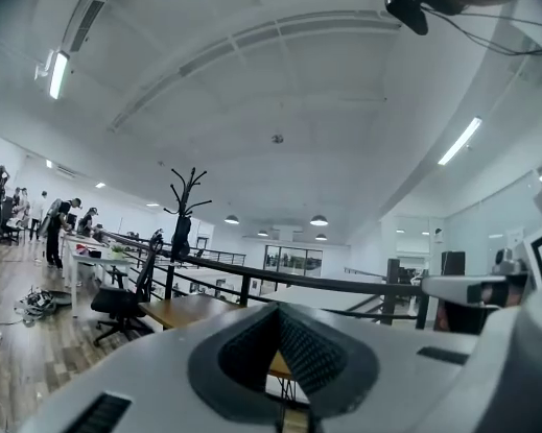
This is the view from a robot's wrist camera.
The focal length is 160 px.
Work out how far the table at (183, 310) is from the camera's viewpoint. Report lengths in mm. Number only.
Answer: 809
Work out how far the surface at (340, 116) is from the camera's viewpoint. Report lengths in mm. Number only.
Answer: 2439
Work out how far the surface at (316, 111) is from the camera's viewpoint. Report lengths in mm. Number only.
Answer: 2452
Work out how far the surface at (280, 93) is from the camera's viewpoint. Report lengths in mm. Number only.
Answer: 2242
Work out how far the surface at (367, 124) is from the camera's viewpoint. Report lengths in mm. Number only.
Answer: 2432
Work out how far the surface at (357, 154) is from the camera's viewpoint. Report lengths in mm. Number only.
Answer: 3280
